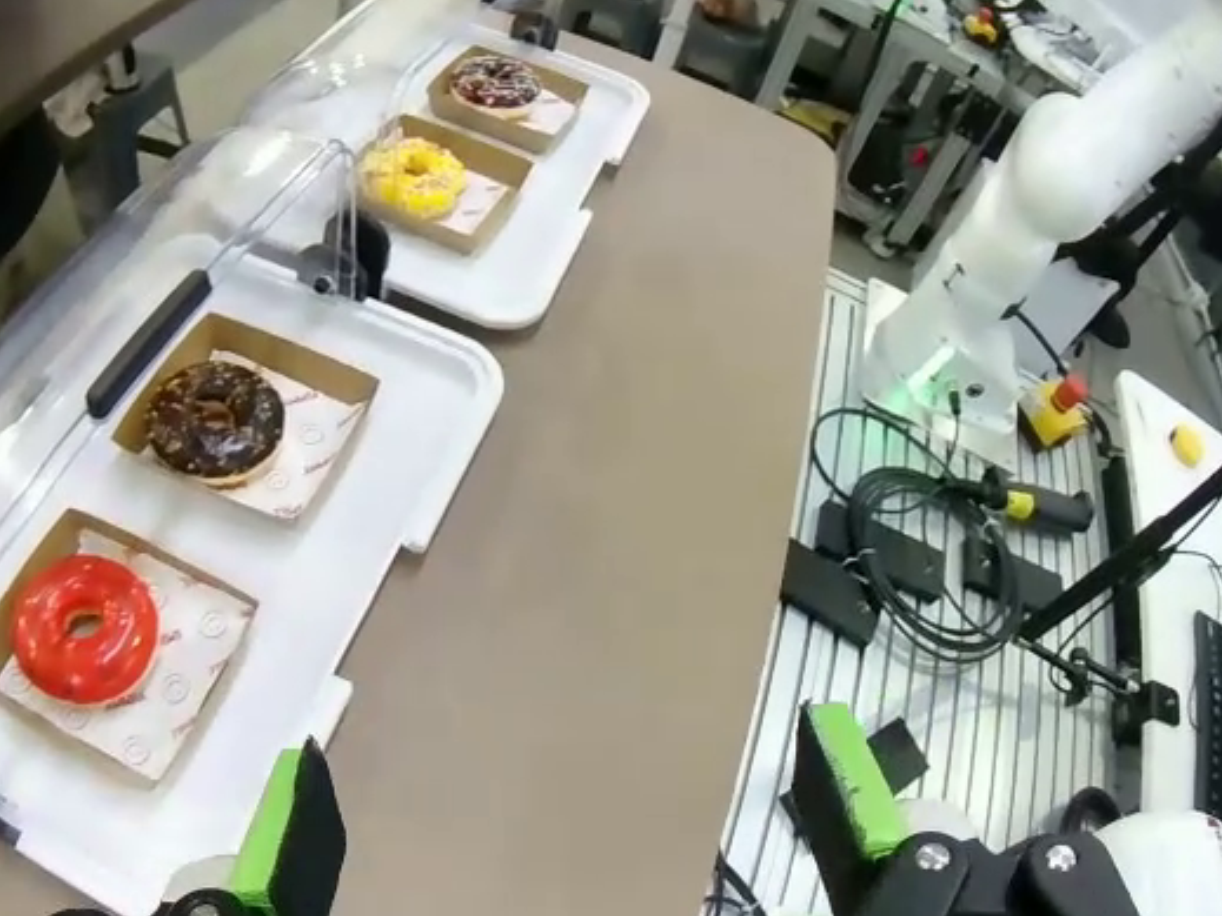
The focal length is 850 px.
Question: For a robot that picked up the chocolate donut at column 220, row 422, which way would it carry it to reach the yellow donut at column 413, row 177, left or right in the frame?
(1) right
(2) left
Answer: 1

Question: Relative to the sprinkled donut at column 495, row 78, is the red donut at column 85, row 627 on the left or the right in the image?
(1) left
(2) right
Answer: 1

Question: Which way, closer to the camera or farther from it, must the yellow donut at column 413, row 177 be carried to arrive at the red donut at column 85, row 627?
(1) farther
(2) closer
Answer: 2

Question: In the image, is the red donut at column 85, row 627 up or down from the sprinkled donut at column 495, row 78?
(1) up
(2) down
Answer: 2

